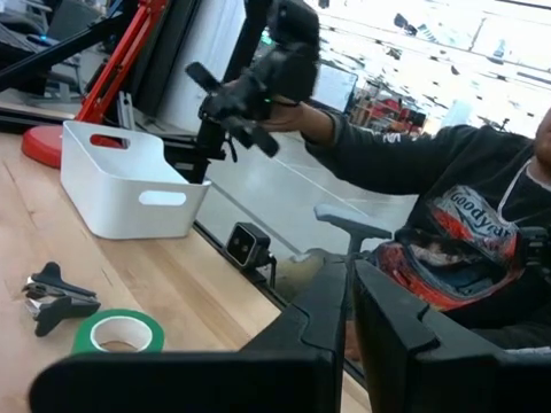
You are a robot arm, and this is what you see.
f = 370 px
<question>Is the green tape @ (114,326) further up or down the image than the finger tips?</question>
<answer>down</answer>
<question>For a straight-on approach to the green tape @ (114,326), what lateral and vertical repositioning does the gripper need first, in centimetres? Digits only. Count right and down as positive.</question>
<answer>-17.2, +13.2</answer>
